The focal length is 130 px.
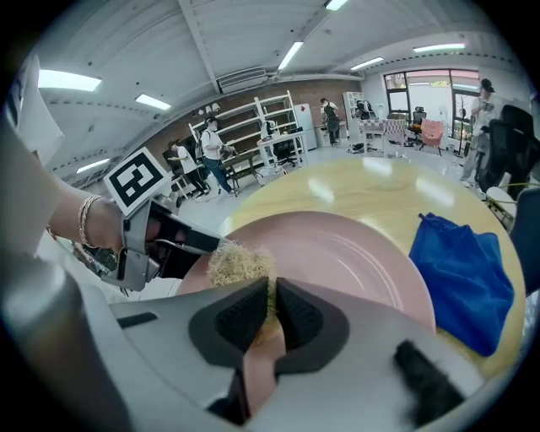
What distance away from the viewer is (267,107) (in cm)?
330.6

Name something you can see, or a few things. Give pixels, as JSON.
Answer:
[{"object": "pink plate", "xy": [347, 254]}, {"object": "sponge", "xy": [238, 266]}]

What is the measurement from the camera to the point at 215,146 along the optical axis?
215.9cm

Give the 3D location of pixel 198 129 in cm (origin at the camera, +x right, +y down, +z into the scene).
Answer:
(-223.9, -264.0, 312.0)

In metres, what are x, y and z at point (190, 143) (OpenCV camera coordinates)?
(-2.542, -2.243, 3.239)

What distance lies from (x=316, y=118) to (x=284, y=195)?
16.787ft

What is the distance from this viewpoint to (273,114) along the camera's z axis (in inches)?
129.65

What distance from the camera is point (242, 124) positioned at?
3.29 metres

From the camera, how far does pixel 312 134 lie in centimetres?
383.6

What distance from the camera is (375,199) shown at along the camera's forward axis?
0.20 metres

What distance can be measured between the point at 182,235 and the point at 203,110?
4427 millimetres

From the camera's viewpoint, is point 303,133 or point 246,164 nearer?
point 303,133

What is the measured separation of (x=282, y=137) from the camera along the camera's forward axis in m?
2.05

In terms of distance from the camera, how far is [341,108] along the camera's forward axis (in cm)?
375.2

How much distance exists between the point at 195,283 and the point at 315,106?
17.789 ft

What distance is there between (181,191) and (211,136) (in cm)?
250.3

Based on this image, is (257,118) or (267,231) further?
(257,118)

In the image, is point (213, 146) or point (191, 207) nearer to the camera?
point (213, 146)
